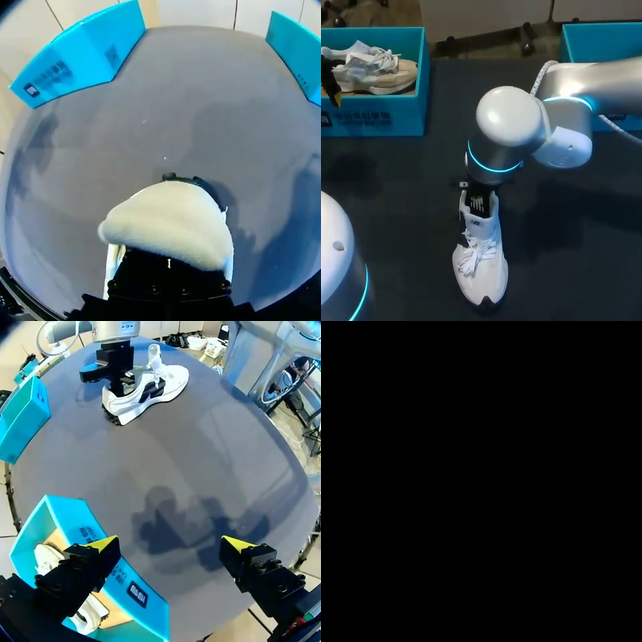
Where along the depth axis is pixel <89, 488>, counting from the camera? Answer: About 0.344 metres from the camera.
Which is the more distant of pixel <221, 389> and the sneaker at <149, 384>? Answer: Looks like pixel <221, 389>.
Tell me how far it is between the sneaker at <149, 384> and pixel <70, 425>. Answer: Roughly 0.293 metres.
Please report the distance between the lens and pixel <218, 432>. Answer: Maybe 0.357 metres.
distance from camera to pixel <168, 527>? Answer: Maybe 0.318 metres.
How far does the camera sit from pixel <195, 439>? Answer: It's 0.355 metres away.
